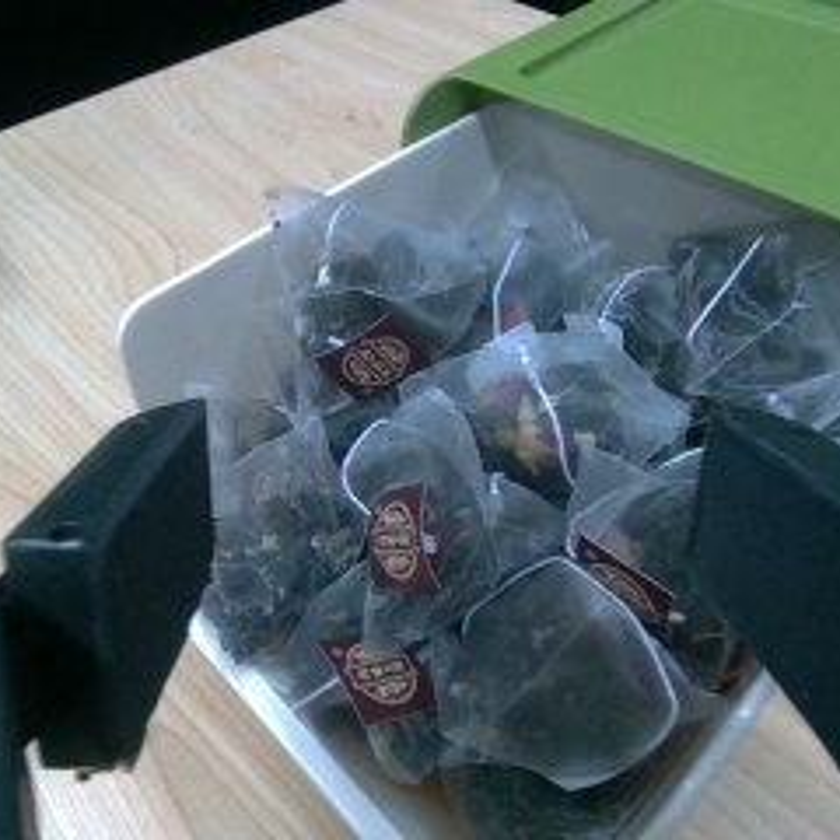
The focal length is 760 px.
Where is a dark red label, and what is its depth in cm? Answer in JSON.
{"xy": [386, 680], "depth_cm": 14.8}
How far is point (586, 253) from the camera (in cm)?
19.0
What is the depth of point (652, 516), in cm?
14.2
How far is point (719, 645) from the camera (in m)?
0.134
